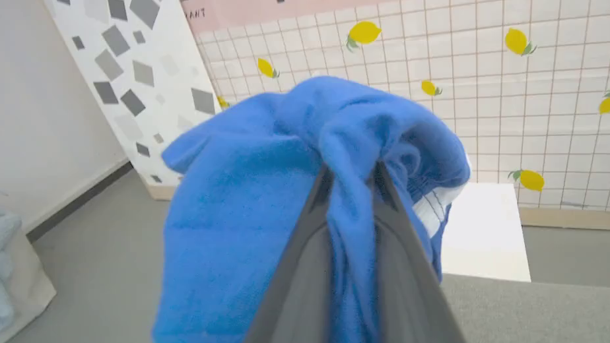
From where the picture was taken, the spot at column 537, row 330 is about 30.1 cm away.
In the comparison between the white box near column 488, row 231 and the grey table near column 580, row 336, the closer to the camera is the grey table.
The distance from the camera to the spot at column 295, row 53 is 78.7 cm.
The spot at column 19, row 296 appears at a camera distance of 101.7 cm.
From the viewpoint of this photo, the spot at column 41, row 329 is 103.5 cm away.
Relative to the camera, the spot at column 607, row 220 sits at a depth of 71.3 cm.
